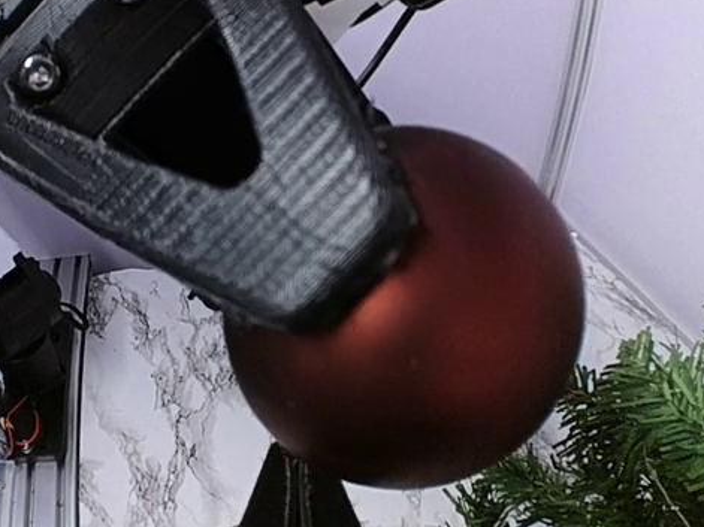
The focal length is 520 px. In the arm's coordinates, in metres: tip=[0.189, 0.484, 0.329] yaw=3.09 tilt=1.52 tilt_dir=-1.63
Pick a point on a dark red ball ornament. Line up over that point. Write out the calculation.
Dark red ball ornament: at (455, 324)
Spot straight below the gripper: (297, 460)
Error right in the image ~ 0.012 m
Error up in the image ~ -0.023 m (measured in the arm's xy plane; from this camera angle, the point appears above the landing spot)
Image right, in the arm's axes = (cos(yaw), sin(yaw)) = (cos(3.09), sin(3.09)) = (-0.999, 0.052)
Image up, in the arm's axes = (-sin(yaw), cos(yaw)) = (-0.052, -0.999)
Move = error right * image right + error up * image up = 0.012 * (-0.999, 0.052) + (-0.023) * (-0.052, -0.999) = (-0.011, 0.024) m
Goal = tip + move = (0.189, 0.484) + (-0.011, 0.024) = (0.178, 0.508) m
Distance to move = sqrt((-0.011)**2 + 0.024**2) = 0.026 m
Lined up before moving (within 0.02 m)? 0.026 >= 0.02, so no
